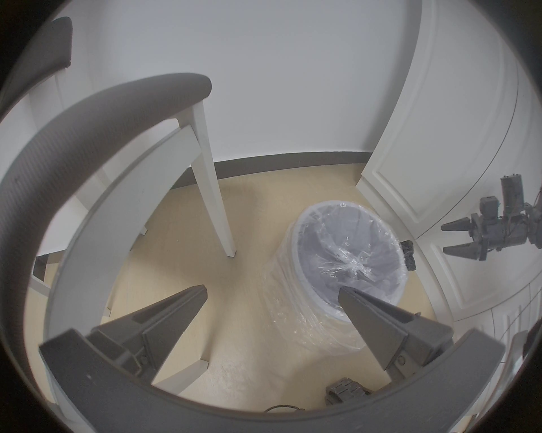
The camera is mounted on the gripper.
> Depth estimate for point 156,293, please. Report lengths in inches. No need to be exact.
13in
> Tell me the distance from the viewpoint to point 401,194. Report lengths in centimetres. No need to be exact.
46cm
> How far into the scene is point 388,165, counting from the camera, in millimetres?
489mm
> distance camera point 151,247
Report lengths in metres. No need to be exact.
0.43m
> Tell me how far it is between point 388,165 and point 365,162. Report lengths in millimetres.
479mm
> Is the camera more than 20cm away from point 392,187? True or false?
True
